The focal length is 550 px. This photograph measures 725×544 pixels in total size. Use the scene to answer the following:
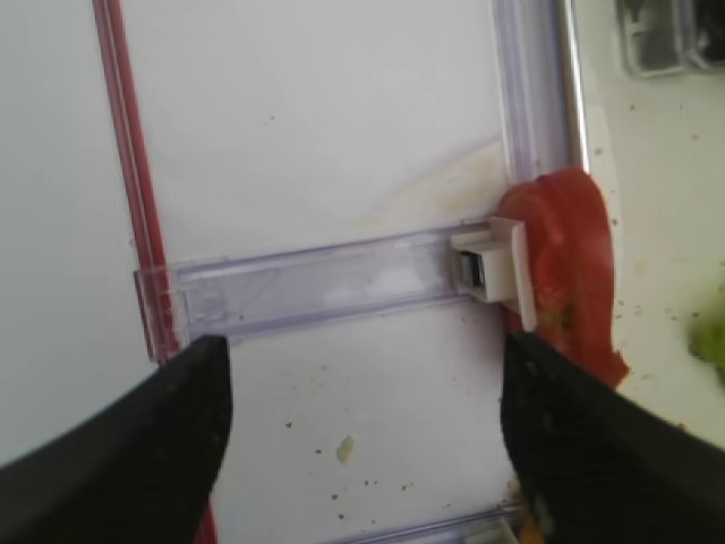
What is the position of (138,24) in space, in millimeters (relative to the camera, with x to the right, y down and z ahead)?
(-92, -90, 228)

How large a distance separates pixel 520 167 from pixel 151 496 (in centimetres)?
21.3

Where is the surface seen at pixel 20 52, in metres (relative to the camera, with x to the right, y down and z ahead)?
(-0.137, -0.077, 0.224)

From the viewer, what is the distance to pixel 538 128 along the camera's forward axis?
0.249m

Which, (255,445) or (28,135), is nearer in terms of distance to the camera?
(28,135)

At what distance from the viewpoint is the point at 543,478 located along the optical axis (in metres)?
0.092

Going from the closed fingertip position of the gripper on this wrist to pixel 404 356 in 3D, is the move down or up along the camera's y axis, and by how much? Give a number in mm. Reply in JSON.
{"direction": "down", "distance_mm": 23}

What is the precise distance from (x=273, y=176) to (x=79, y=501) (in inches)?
7.36

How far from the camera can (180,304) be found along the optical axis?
239mm

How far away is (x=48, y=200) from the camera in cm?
22.9

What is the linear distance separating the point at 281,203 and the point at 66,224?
0.088 m

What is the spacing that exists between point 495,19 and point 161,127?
0.493ft

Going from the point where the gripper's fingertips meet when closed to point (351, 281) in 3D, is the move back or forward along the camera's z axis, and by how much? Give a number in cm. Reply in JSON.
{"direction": "forward", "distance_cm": 12.5}

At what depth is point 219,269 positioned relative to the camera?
23.9 cm

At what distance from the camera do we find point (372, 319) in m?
0.249

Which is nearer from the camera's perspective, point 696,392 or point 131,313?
point 131,313

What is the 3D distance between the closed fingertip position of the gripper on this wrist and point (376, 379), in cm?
13.5

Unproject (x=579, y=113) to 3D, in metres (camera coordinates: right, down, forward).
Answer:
(0.096, -0.058, 0.248)

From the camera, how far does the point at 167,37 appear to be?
0.229 meters

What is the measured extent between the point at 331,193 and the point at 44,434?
15.9 centimetres

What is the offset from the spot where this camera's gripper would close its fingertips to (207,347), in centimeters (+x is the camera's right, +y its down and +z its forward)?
(-3.2, -0.8, -1.2)

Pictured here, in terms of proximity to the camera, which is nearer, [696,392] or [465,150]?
[465,150]

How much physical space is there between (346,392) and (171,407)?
17.2 cm

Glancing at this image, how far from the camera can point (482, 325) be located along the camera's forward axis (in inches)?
10.05

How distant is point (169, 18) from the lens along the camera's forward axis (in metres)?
0.229
